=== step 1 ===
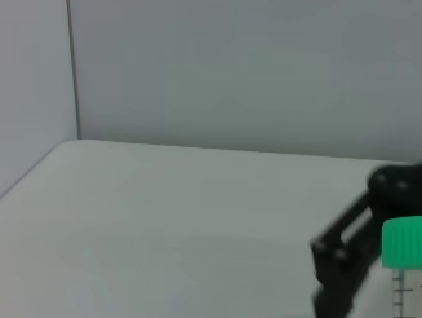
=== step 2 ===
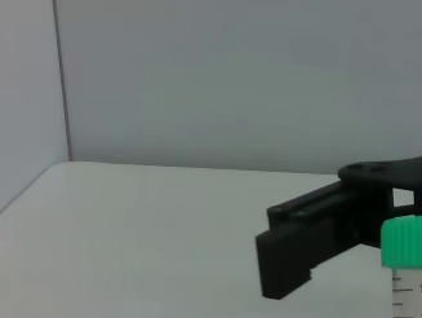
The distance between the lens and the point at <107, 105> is 79 cm.
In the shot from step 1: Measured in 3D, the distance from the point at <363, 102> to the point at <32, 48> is 31 cm.
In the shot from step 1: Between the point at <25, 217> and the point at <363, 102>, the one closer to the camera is the point at <25, 217>.
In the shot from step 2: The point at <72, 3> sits 76 cm from the camera.
